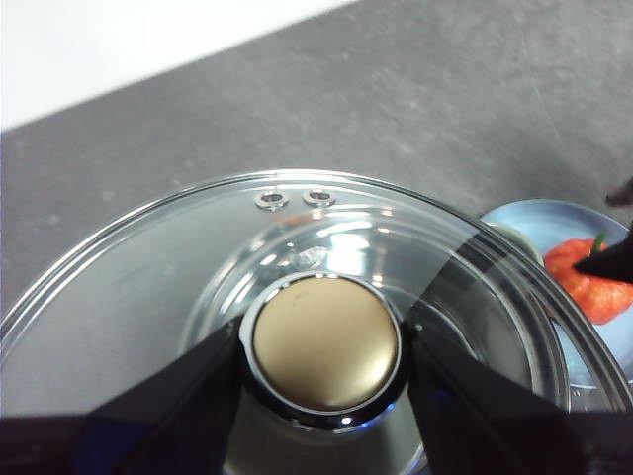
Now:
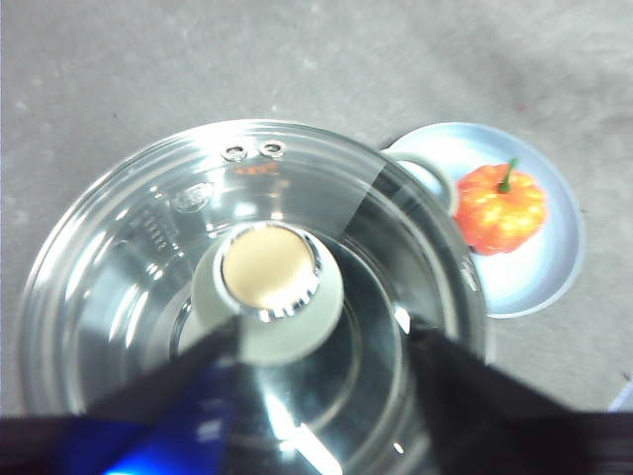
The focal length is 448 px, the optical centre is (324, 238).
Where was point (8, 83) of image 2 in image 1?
[168, 165]
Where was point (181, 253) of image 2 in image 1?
hidden
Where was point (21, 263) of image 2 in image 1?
[168, 305]
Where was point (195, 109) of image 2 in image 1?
hidden
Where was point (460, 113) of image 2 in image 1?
[549, 192]
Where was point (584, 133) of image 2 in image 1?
out of view
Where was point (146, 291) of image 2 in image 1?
hidden
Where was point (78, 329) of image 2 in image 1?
hidden
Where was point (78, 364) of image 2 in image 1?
hidden
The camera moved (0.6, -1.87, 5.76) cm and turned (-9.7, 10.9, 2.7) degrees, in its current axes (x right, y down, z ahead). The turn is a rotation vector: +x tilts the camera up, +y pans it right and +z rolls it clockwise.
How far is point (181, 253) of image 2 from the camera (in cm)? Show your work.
Same point in image 1: hidden, so can't triangulate
Depth by eye: about 29.5 cm
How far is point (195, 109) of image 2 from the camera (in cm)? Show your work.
Same point in image 1: hidden, so can't triangulate
Depth by eye: about 45.7 cm
